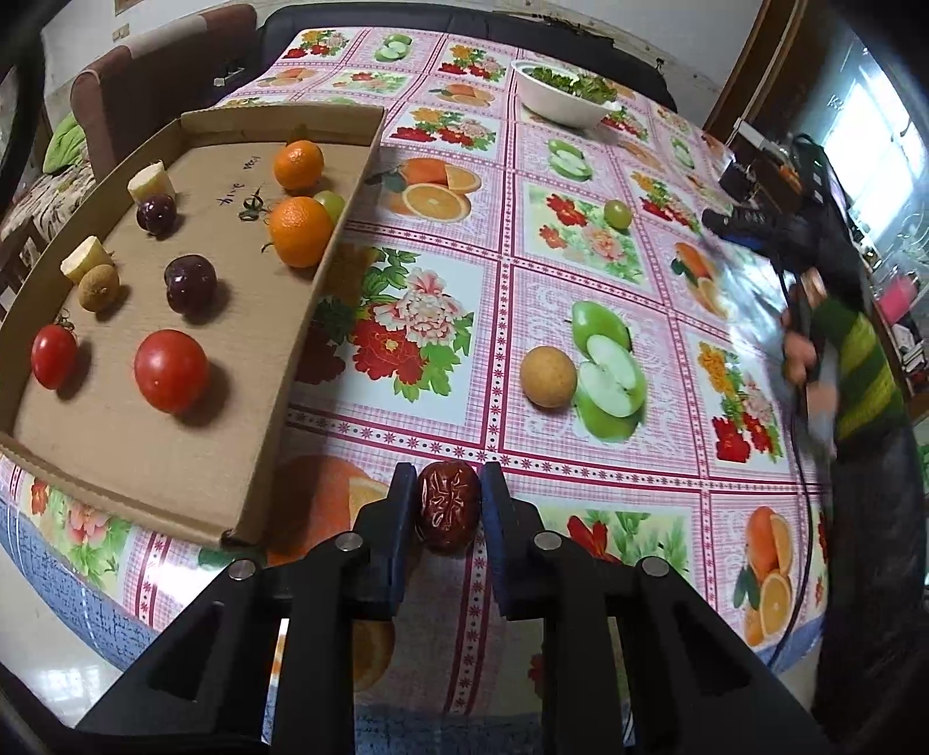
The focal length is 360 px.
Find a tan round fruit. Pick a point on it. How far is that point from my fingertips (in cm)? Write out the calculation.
Where the fingertips would meet: at (446, 474), depth ≈ 13.1 cm
Tan round fruit: at (547, 378), depth ≈ 14.5 cm
Ahead = object depth - fingertip depth = 14.5 - 13.1 = 1.4 cm
Right of the fingertips ≈ 4.2 cm
Down from the fingertips ≈ -3.6 cm
Distance = √(ahead² + right² + down²) = √(1.4² + 4.2² + (-3.6)²) = 5.7 cm
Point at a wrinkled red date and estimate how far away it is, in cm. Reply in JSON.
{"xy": [447, 511], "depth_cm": 10.7}
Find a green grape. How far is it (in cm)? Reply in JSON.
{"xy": [616, 214], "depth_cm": 23.7}
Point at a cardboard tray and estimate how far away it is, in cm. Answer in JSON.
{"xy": [302, 324], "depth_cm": 11.4}
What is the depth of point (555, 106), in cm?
31.1
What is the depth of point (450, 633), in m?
0.102
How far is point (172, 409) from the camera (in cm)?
10.7
